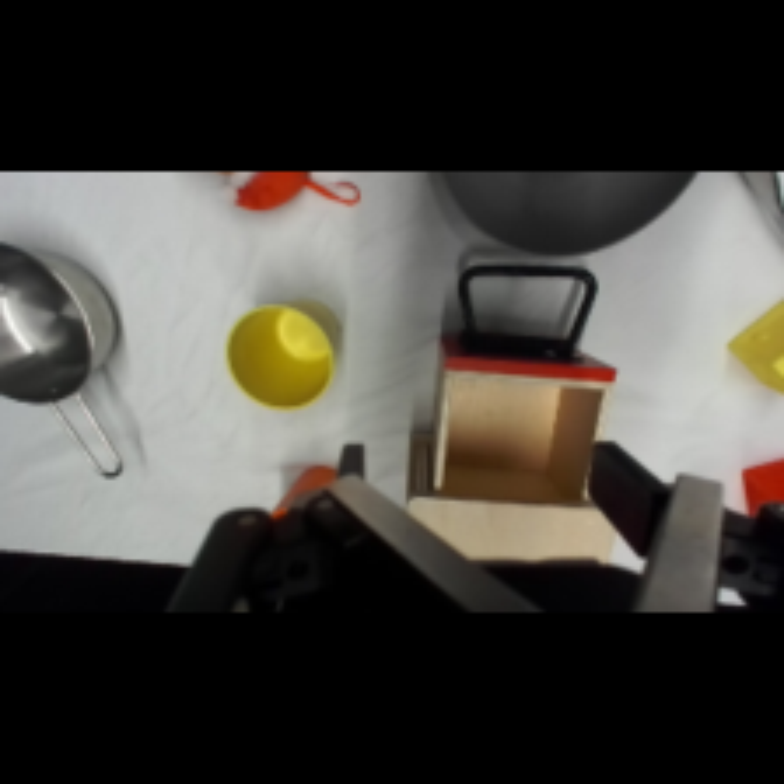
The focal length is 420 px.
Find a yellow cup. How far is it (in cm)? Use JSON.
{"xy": [281, 358], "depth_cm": 38.0}
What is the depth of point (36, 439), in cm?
44.6
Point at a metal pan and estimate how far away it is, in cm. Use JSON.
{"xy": [547, 215], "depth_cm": 32.3}
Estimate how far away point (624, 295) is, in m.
0.36
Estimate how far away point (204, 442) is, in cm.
43.3
